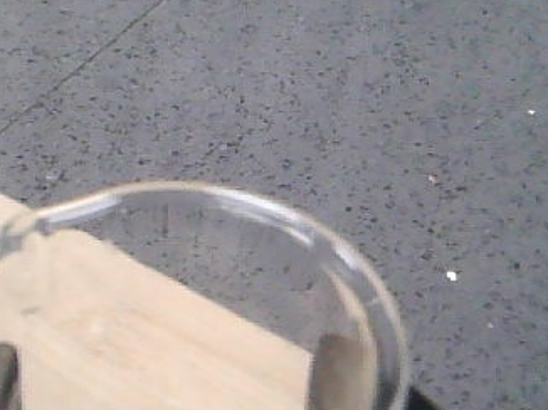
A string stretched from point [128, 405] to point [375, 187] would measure 21.3cm.
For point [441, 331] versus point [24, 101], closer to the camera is point [441, 331].
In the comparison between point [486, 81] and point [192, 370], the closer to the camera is point [192, 370].
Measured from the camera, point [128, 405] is 11.9cm away.
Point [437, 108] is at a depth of 36.1cm.
